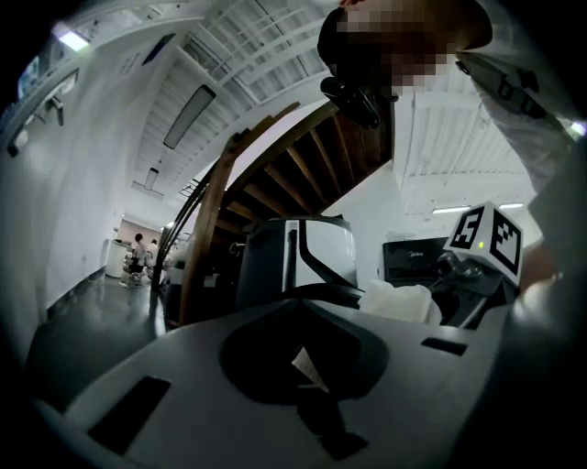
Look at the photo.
| depth at the dark appliance at (418, 262) | 0.34 m |
| distance between the dark appliance at (418, 262) and the spot at (248, 135) | 1.82 m |
| camera-to-spot at (248, 135) distance | 1.32 m |
| the spot at (268, 139) to the spot at (176, 285) dist | 1.77 m |
| the spot at (178, 171) range from camera | 2.29 m |
| depth of the spot at (349, 179) | 1.84 m |
| range to the spot at (387, 249) | 0.42 m |
| the spot at (212, 285) distance from lens | 1.33 m |
